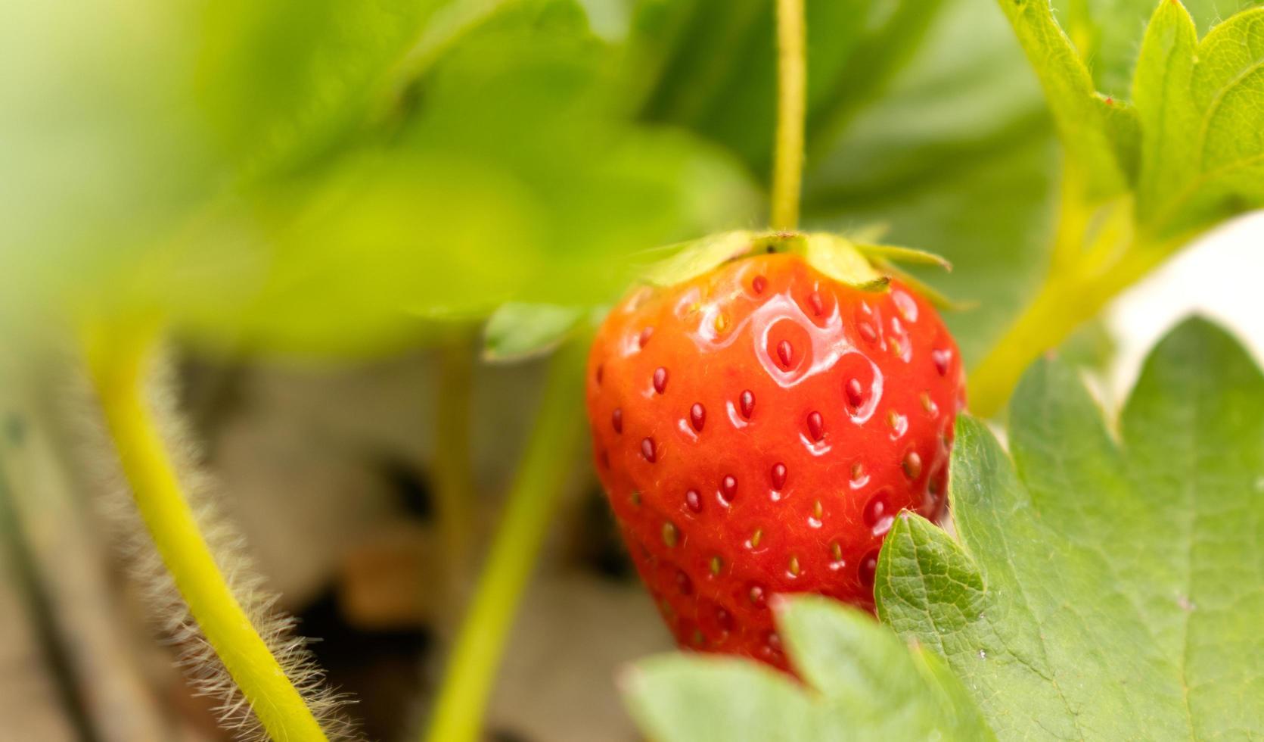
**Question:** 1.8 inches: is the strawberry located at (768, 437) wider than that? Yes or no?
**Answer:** no

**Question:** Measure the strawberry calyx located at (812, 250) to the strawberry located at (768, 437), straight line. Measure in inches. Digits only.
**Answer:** 0.6

